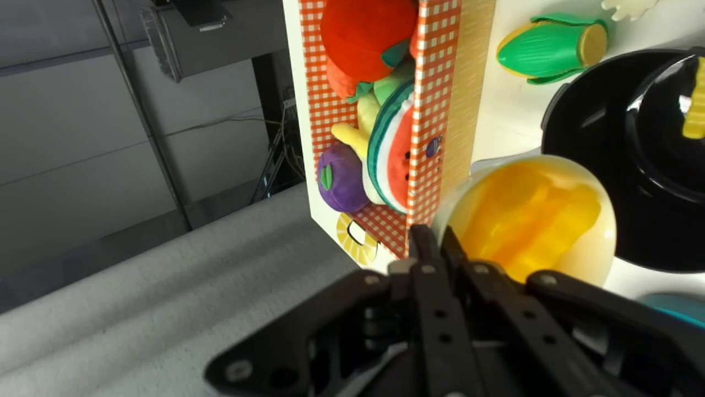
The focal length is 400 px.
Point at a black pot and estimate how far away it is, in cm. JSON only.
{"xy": [583, 118], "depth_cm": 25.8}
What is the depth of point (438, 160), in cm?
38.0
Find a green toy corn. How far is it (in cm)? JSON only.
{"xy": [557, 49], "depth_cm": 26.9}
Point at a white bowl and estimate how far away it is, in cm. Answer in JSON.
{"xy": [600, 251], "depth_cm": 18.7}
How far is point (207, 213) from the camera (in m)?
3.391
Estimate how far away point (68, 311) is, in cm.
152.6
